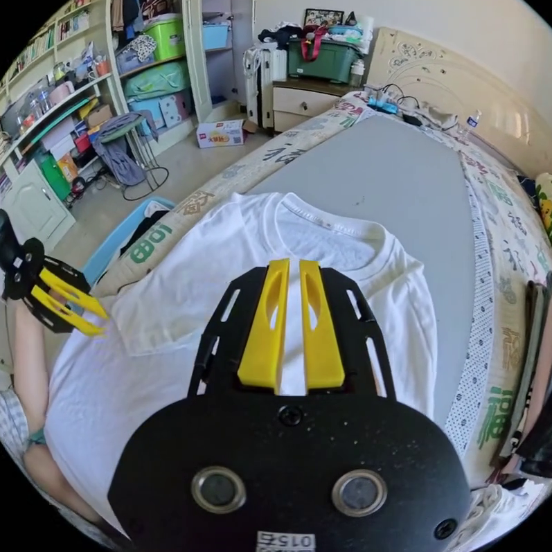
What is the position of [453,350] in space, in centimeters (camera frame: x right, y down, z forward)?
(38.6, 17.1, 30.1)

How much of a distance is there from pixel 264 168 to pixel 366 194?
0.350 m

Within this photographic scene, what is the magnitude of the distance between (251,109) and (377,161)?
7.146 ft

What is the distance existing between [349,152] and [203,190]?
0.554m

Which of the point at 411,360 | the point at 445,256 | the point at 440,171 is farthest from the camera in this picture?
the point at 440,171

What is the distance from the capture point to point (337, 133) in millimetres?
731

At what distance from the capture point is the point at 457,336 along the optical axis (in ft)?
1.028

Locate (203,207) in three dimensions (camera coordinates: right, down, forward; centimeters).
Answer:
(-20.9, -19.3, 52.5)

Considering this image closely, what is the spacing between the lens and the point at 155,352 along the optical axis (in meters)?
0.320

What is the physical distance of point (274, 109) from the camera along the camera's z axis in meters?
1.660

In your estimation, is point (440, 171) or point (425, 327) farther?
point (440, 171)

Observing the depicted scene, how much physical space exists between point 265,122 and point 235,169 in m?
2.001

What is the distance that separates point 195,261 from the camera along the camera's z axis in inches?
16.10

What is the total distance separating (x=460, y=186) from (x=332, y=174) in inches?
25.54

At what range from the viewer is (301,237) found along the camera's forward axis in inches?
16.67

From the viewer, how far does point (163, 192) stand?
5.555ft

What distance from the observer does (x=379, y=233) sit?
1.308ft

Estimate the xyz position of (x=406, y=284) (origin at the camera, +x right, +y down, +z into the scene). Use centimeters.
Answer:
(25.4, 1.8, 33.1)

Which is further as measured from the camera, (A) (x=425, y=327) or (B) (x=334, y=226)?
(B) (x=334, y=226)

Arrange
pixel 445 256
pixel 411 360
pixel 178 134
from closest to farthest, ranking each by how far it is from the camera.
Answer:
pixel 411 360 < pixel 445 256 < pixel 178 134

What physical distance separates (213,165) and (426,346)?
7.426 ft

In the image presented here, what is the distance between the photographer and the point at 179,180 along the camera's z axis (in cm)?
176.6

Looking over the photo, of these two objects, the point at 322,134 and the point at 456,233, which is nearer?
the point at 456,233
